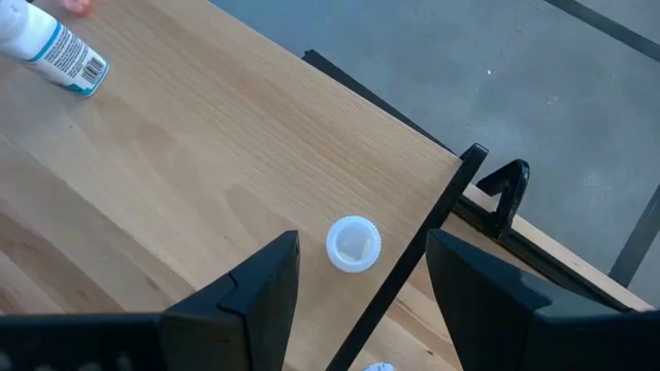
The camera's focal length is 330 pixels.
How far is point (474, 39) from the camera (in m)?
1.428
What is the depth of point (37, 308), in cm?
38.5
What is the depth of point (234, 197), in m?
0.260
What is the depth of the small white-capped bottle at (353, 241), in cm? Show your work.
Actual size: about 3.3 cm
Edge pixels: (353, 215), (353, 272)
Apparent size = 272 - 215 = 57 px
Depth = focal length * actual size / apparent size = 330 * 3.3 / 57 = 19.1 cm
